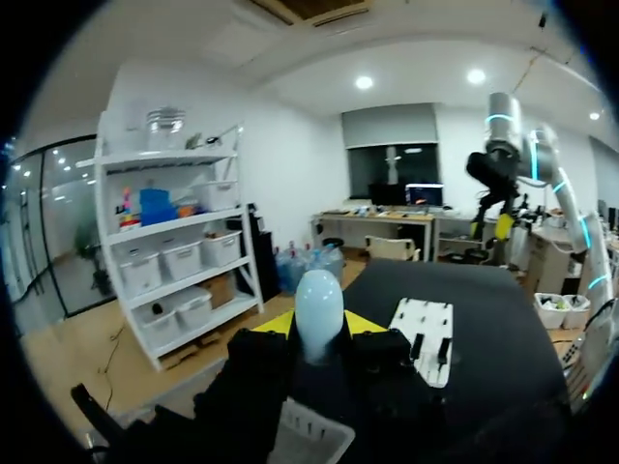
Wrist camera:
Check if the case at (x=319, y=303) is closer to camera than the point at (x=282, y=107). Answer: yes
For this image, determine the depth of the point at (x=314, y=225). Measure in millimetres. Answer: approx. 3032 millimetres
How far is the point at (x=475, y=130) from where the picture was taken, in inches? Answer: approx. 79.8 inches
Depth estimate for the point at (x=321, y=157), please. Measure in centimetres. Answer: approx. 316.0 centimetres
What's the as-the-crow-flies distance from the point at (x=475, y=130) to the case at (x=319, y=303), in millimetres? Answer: approx. 3406 millimetres
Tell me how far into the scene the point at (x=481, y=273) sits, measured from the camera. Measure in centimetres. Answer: approx. 63.1 centimetres
